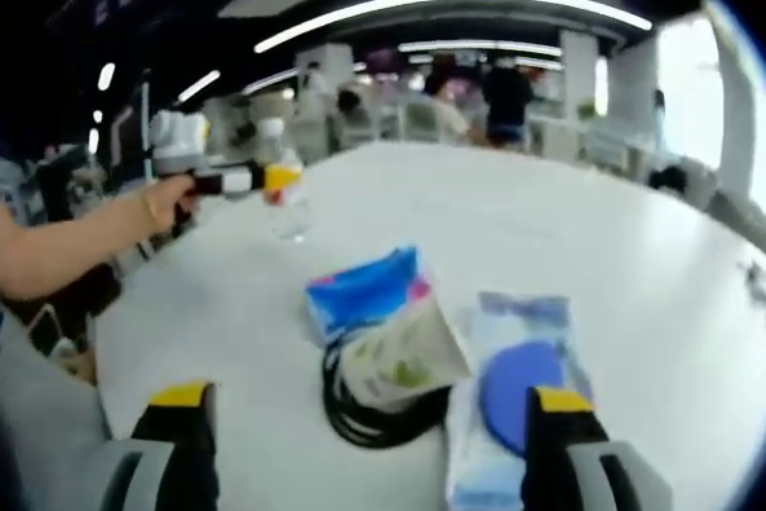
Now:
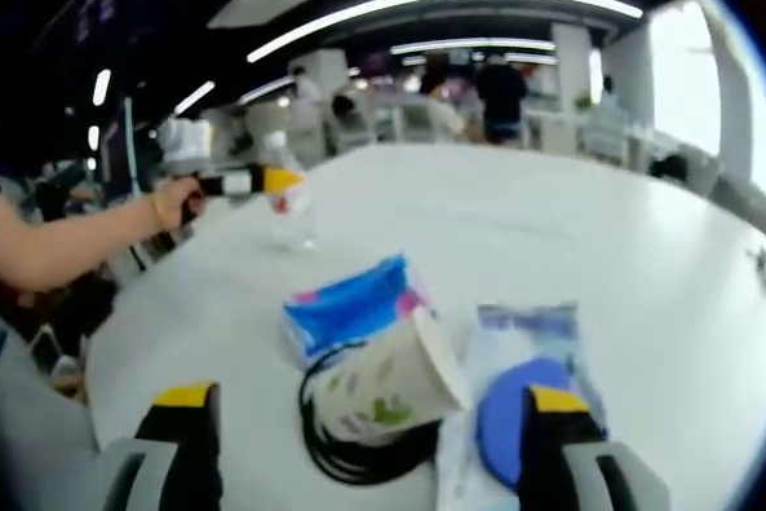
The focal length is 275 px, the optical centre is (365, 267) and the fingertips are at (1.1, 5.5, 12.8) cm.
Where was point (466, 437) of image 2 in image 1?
[472, 405]
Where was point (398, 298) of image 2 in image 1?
[410, 283]
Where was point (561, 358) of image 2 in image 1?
[553, 342]
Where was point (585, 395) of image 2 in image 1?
[574, 376]
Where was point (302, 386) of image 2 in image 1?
[325, 358]
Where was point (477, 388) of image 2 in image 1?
[481, 362]
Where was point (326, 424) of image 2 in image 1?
[350, 388]
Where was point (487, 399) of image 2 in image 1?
[490, 373]
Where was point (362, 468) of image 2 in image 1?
[379, 432]
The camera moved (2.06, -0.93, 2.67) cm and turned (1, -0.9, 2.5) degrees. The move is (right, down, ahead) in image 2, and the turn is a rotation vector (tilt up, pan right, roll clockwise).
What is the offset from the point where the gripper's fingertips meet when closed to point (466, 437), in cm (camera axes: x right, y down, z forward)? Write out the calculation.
Same point in image 1: (472, 405)
Lens distortion: too large to triangulate
Depth by eye ≈ 14.6 cm
Right of the camera ≈ 6.6 cm
Down from the camera ≈ 11.1 cm
Offset = (right, down, depth) - fingertips = (6.6, 11.1, 14.6) - (1.1, 5.5, 12.8) = (5.5, 5.6, 1.8) cm
Between the fingers? no
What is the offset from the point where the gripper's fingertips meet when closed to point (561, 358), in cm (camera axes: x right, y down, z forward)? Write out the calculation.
Same point in image 1: (553, 342)
Lens distortion: too large to triangulate
Depth by eye ≈ 17.4 cm
Right of the camera ≈ 16.0 cm
Down from the camera ≈ 7.5 cm
Offset = (right, down, depth) - fingertips = (16.0, 7.5, 17.4) - (1.1, 5.5, 12.8) = (14.9, 2.0, 4.6) cm
Between the fingers? no
